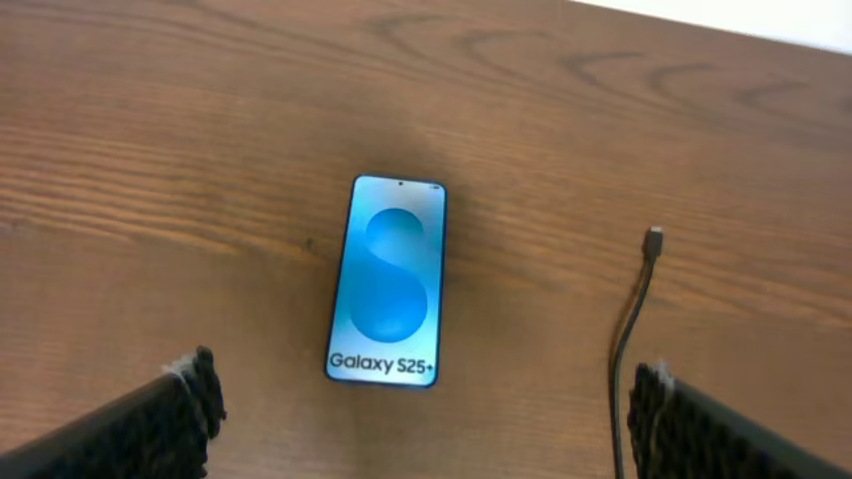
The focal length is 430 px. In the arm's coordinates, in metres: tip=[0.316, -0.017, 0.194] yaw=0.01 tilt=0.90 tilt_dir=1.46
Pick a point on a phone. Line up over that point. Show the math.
Phone: pixel (386, 317)
Going straight down, the gripper lands at: (378, 423)
Offset right in the image ~ 0.002 m
Offset up in the image ~ 0.068 m
Image right, in the arm's axes = (cos(yaw), sin(yaw)) = (cos(0.01), sin(0.01)) = (1.000, 0.010)
Image up, in the arm's axes = (-sin(yaw), cos(yaw)) = (-0.010, 1.000)
Move = offset right * image right + offset up * image up = 0.002 * (1.000, 0.010) + 0.068 * (-0.010, 1.000) = (0.001, 0.068) m
Goal = tip + move = (0.316, -0.017) + (0.001, 0.068) = (0.317, 0.051) m
Distance to move = sqrt(0.001**2 + 0.068**2) = 0.068 m
Lined up before the move (within 0.02 m)? 0.068 >= 0.02, so no
